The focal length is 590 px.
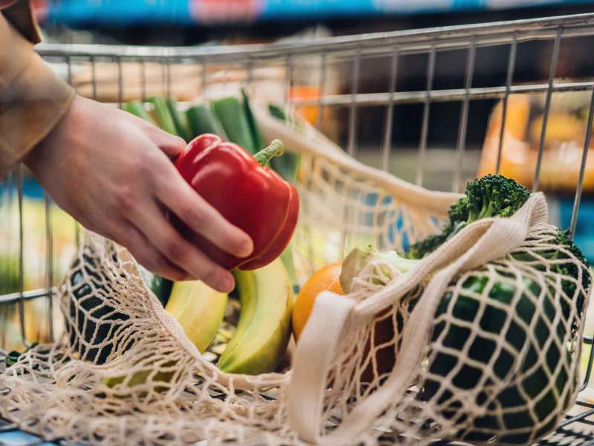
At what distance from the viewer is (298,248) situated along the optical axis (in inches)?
40.6

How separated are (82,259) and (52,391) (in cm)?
20

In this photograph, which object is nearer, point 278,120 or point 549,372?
point 549,372

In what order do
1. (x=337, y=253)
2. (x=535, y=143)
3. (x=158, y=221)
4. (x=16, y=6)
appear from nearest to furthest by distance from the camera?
1. (x=158, y=221)
2. (x=16, y=6)
3. (x=337, y=253)
4. (x=535, y=143)

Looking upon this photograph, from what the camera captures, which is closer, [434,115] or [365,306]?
[365,306]

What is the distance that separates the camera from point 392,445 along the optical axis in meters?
0.43

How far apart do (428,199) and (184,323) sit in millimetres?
376

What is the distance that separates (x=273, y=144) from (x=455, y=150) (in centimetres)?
121

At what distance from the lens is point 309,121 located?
1.60 m

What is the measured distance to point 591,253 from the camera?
4.88 ft

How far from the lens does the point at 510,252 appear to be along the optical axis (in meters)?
0.49

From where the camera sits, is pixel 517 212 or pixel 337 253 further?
pixel 337 253

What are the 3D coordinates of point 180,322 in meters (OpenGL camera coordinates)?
(-0.13, -0.11, -0.64)

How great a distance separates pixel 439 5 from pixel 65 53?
107 cm

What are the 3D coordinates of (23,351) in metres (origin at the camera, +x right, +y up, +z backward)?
(-0.35, -0.16, -0.75)

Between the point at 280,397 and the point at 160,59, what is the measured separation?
2.38 ft

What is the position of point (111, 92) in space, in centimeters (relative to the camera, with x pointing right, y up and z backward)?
(-32, 22, -101)

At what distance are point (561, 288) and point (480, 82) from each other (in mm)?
1186

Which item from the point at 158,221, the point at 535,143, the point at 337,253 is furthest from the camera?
the point at 535,143

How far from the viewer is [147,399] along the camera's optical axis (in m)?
0.50

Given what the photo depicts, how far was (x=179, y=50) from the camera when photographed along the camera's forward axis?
1.09m

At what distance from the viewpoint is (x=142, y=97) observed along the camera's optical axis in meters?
1.01

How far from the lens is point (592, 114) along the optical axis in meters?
0.64
